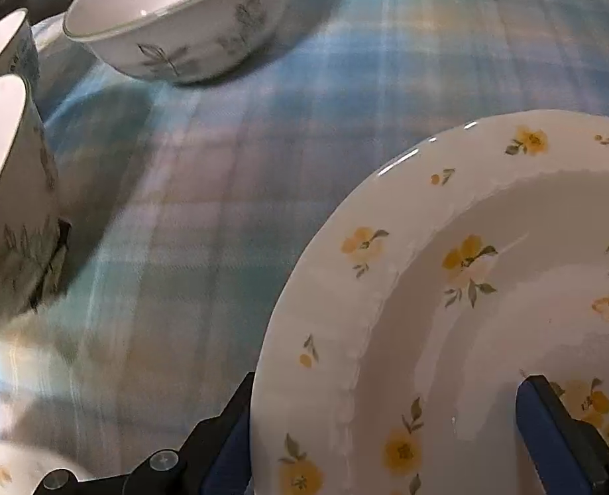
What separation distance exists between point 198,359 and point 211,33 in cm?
12.5

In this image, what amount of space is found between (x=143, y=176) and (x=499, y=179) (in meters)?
0.155

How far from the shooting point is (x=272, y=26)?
17.3cm

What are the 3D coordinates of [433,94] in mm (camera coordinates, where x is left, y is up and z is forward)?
(-56, 71, 171)

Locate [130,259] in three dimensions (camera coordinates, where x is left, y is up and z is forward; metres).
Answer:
(0.076, -0.004, 0.165)

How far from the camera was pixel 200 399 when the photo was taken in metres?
0.135

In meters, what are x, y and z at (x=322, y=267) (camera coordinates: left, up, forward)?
(-0.005, -0.005, 0.108)

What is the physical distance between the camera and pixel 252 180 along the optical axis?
0.169 metres

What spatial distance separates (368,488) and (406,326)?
44mm

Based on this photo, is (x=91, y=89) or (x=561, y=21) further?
(x=91, y=89)

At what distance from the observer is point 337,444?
89mm

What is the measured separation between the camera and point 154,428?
13.3cm

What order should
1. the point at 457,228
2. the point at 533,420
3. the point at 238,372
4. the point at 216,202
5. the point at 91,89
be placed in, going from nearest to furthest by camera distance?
the point at 533,420
the point at 457,228
the point at 238,372
the point at 216,202
the point at 91,89

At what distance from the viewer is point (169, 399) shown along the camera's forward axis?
5.38 inches

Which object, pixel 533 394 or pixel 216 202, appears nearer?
pixel 533 394

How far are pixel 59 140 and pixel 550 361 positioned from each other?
278 millimetres

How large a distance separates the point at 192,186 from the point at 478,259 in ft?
0.400

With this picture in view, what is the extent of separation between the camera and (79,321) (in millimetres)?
159

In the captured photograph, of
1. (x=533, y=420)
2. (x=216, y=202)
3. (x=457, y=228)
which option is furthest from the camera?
(x=216, y=202)

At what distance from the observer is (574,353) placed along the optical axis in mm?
105

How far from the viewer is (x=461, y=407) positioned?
0.345ft

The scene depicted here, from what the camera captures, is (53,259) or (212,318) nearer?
(212,318)

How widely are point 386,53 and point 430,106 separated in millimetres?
44
